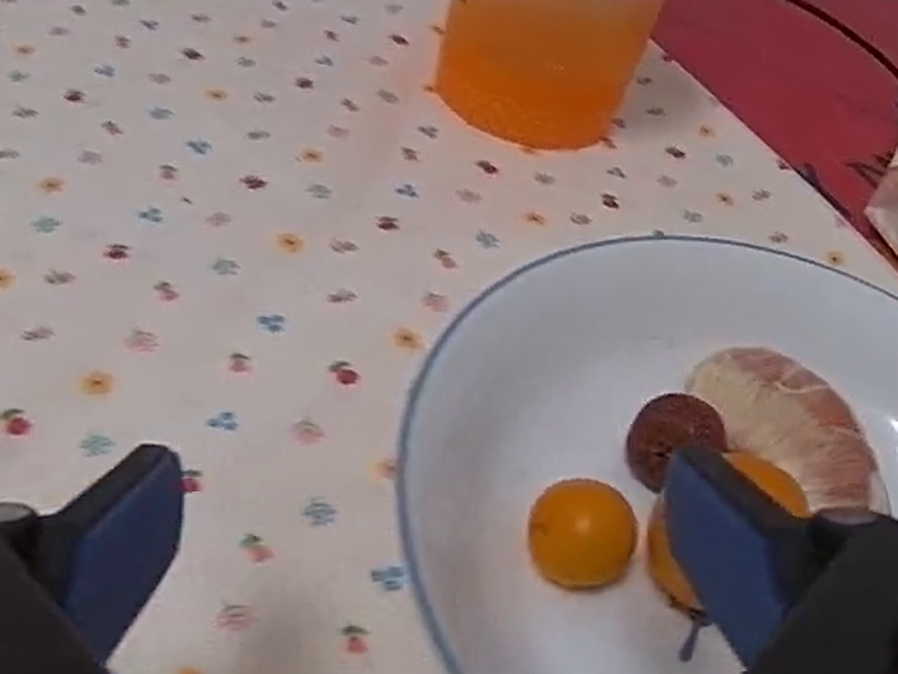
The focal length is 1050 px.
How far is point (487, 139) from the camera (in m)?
0.393
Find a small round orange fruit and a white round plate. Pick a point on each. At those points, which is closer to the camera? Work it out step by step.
Small round orange fruit: pixel (582, 523), depth ≈ 22.4 cm
White round plate: pixel (536, 384), depth ≈ 26.1 cm
Depths: 22.4 < 26.1
Closer to the camera: small round orange fruit
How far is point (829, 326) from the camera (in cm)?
29.5
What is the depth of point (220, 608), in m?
0.214
